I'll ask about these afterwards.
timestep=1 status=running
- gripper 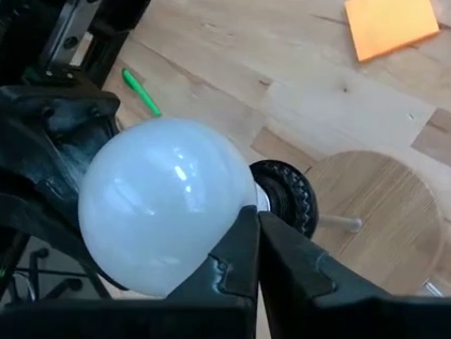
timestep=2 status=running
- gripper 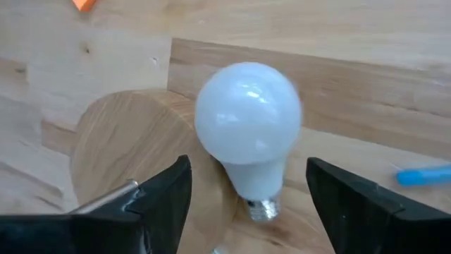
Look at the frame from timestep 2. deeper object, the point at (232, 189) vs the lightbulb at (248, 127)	point at (232, 189)
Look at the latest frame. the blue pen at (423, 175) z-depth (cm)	12.5
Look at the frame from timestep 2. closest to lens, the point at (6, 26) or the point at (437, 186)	point at (437, 186)
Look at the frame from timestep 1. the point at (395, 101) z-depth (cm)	34.6
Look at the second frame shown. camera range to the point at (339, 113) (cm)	13.8
